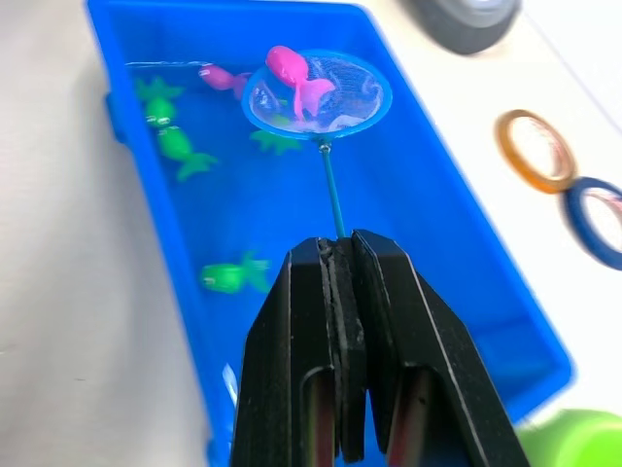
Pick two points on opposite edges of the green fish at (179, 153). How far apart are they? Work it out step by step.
True size: about 3.6 cm
Endpoints: (157, 136), (200, 171)
Size in pixels = sqrt((200 - 157)^2 + (171 - 136)^2) = 55 px
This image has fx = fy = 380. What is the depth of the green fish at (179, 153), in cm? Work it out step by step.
Depth = focal length * true size / size in pixels = 380 * 3.6 / 55 = 24.9 cm
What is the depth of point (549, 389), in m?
0.201
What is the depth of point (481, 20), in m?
0.438
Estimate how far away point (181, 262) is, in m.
0.170
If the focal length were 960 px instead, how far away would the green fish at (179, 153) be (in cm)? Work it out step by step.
Depth = focal length * true size / size in pixels = 960 * 3.6 / 55 = 62.8 cm
